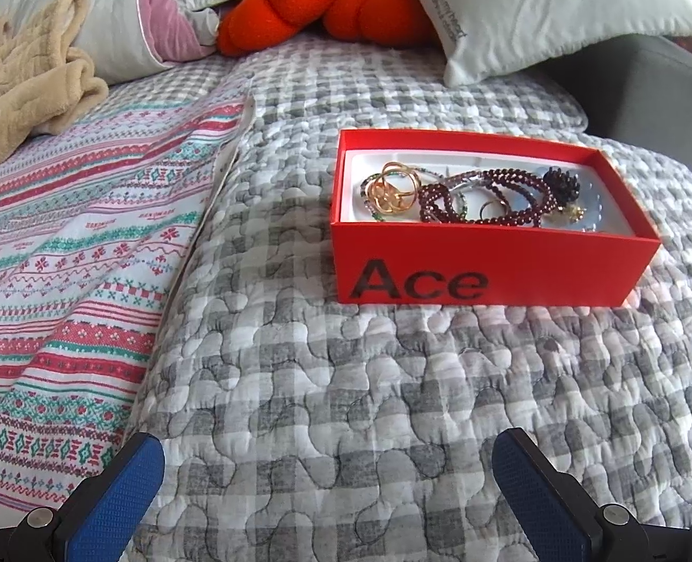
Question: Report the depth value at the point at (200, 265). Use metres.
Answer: 0.255 m

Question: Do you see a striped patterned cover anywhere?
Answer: Yes

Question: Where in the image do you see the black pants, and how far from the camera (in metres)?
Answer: Black pants not found

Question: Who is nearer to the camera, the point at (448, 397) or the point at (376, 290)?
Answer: The point at (448, 397)

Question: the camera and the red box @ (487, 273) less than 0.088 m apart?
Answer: No

